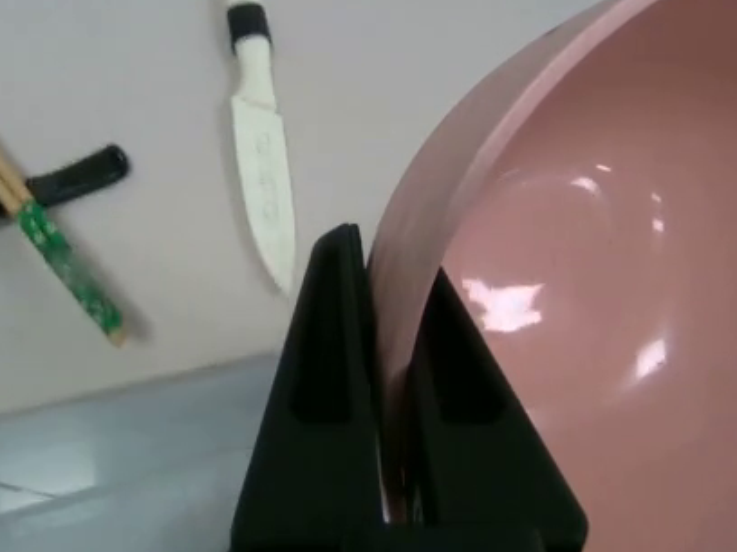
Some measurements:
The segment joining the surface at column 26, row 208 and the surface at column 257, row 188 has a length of 10.9 centimeters.
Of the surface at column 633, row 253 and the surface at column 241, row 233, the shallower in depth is the surface at column 633, row 253.
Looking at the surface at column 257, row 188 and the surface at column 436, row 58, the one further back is the surface at column 436, row 58.
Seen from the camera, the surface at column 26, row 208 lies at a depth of 25.2 centimeters.
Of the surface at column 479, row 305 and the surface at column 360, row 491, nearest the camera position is the surface at column 360, row 491.
